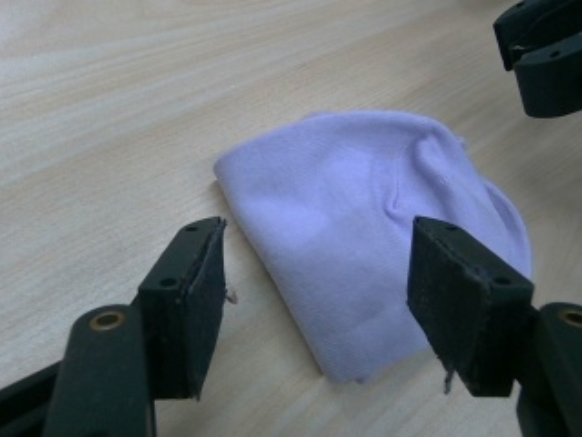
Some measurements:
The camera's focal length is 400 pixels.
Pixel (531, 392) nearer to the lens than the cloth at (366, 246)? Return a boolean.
true
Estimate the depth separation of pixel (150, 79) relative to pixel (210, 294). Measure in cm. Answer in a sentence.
Pixel (150, 79) sits 7.1 cm further back.
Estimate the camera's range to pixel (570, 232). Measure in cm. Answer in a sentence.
The camera is 18.1 cm from pixel (570, 232).
